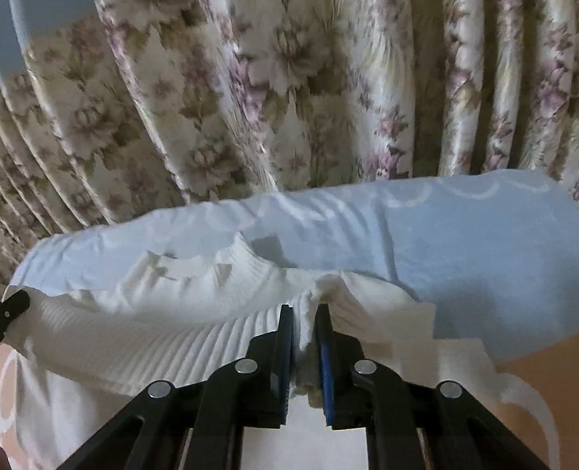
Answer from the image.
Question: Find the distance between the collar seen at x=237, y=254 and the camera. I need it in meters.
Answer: Roughly 0.288 meters from the viewpoint.

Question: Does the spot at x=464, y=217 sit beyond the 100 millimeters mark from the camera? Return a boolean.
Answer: true

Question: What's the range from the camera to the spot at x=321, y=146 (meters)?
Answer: 0.544 meters, roughly.

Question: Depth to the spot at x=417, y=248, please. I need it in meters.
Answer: Close to 0.252 meters.

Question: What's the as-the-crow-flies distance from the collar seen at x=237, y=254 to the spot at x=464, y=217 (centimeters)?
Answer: Roughly 25.1 centimeters.

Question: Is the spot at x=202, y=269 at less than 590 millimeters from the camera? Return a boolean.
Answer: true

